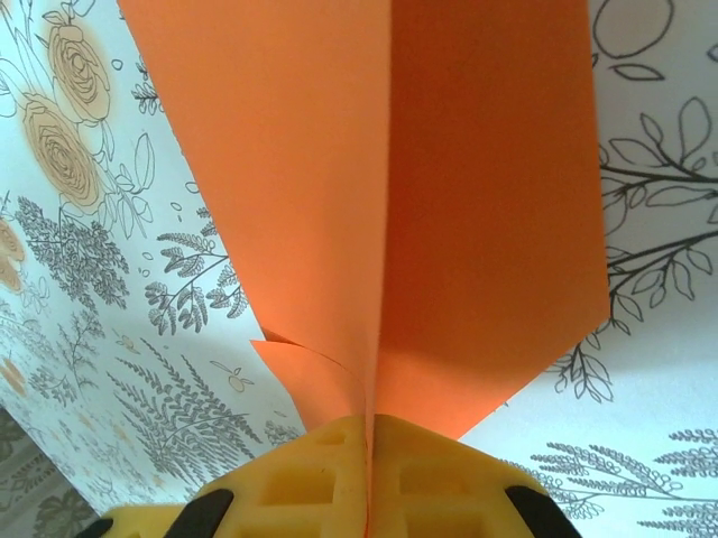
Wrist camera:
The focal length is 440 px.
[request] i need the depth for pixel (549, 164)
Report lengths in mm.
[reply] ~72 mm
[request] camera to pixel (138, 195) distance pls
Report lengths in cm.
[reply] ~14.1 cm
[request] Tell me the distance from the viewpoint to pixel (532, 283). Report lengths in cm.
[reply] ~8.4 cm
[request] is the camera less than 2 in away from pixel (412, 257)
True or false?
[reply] false
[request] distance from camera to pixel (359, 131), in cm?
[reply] ~8.7 cm
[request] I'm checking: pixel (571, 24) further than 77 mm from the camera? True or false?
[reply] false
